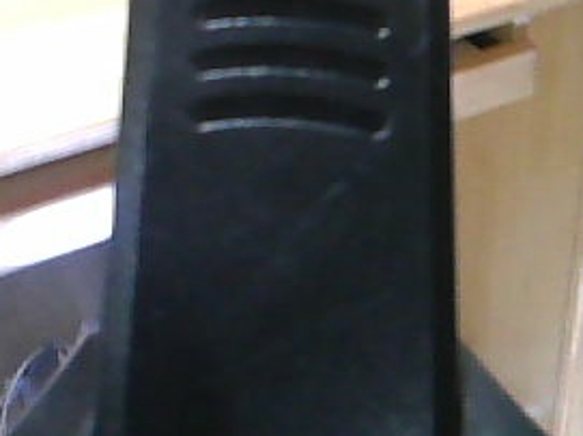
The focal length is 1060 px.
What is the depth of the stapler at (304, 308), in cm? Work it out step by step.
True span ≈ 3.2 cm
Edge pixels: (106, 308), (452, 308)
Span in pixels = 452 - 106 = 346 px
Distance from the camera = focal length · true span / span in pixels = 1060 · 3.2 / 346 = 9.8 cm
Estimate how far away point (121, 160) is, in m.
0.105
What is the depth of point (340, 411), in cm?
9.5
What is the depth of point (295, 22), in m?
0.108
